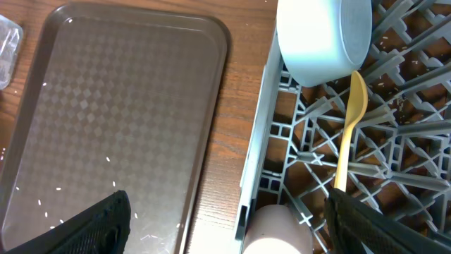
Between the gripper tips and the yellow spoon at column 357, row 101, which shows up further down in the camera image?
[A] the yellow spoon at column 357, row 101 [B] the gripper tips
B
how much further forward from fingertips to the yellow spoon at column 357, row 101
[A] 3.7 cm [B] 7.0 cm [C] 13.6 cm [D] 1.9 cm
C
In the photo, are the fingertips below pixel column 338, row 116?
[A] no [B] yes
B
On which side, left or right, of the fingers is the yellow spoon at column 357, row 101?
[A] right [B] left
A
